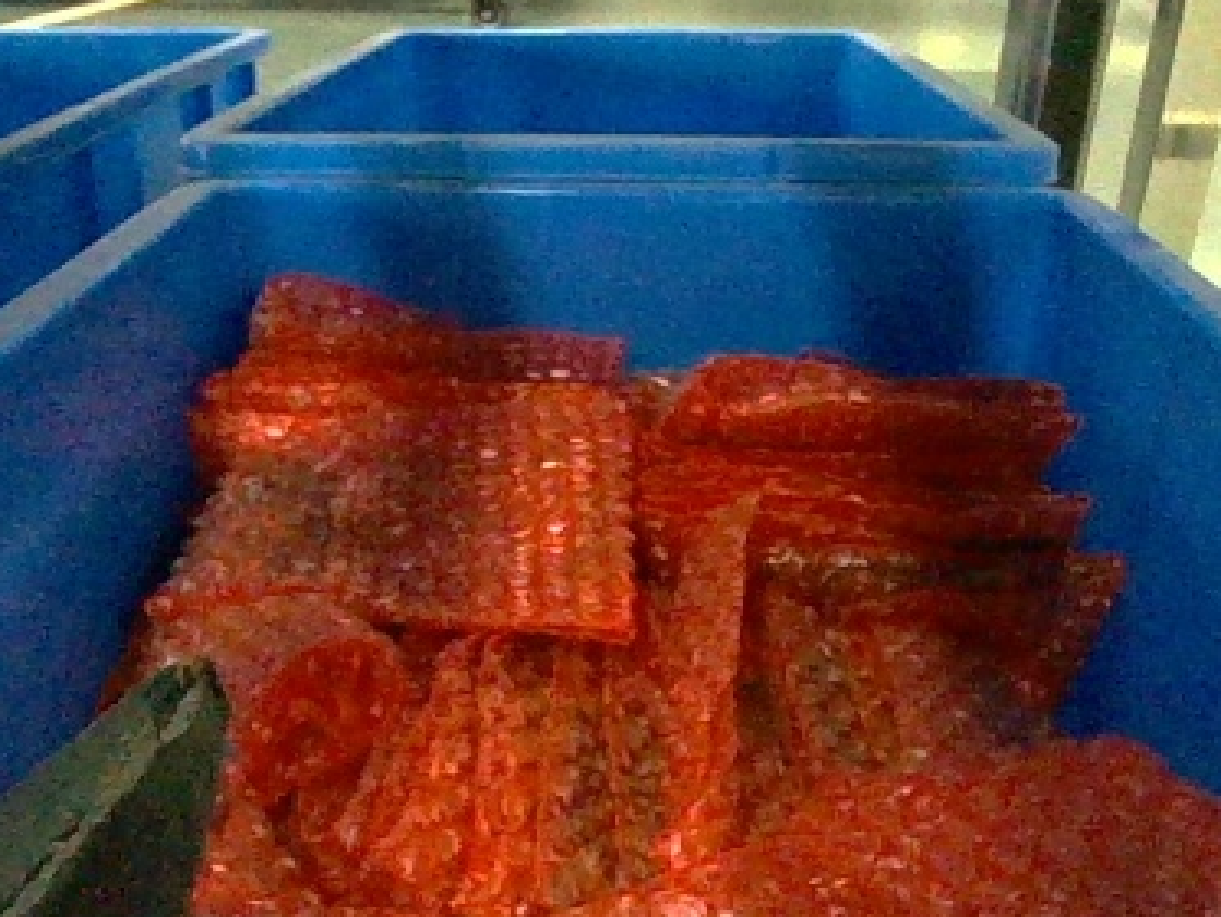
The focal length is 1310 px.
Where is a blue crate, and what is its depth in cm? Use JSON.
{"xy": [430, 106], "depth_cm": 91.5}
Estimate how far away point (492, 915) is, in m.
0.268
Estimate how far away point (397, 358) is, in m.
0.469
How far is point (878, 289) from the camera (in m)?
0.525
